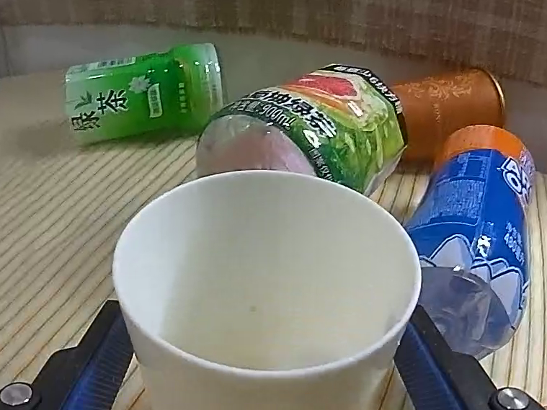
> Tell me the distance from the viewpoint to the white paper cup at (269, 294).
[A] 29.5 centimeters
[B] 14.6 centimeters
[B] 14.6 centimeters
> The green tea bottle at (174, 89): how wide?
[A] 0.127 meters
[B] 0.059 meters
[B] 0.059 meters
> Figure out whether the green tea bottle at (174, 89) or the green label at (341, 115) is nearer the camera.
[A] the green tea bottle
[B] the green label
[B] the green label
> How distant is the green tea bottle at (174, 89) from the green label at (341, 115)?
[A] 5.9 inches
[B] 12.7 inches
[A] 5.9 inches
